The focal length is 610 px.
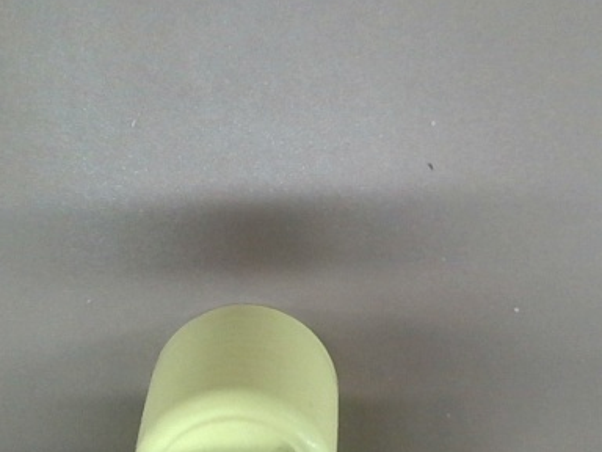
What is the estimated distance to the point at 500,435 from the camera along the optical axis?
0.250m

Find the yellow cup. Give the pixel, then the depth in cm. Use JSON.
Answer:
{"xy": [240, 441], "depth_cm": 16.0}

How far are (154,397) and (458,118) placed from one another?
0.509 ft

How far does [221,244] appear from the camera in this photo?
0.241 meters

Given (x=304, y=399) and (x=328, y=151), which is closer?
(x=304, y=399)

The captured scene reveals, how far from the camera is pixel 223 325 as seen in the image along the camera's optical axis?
8.52 inches

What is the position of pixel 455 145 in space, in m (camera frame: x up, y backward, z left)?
(0.032, -0.244, -0.061)

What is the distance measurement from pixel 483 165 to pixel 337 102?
6.3 cm

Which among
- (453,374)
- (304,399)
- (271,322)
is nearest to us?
(304,399)

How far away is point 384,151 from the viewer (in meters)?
0.242

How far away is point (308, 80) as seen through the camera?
0.239 meters

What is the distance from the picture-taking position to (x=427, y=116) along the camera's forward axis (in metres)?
0.242

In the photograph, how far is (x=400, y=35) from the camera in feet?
0.789

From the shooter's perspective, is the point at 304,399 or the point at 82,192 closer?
the point at 304,399

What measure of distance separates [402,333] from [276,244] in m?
0.063

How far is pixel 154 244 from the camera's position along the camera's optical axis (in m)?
0.239

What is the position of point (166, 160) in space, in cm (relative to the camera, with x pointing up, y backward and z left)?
(2.5, -23.8, 5.1)

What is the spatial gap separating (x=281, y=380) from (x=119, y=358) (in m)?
0.091
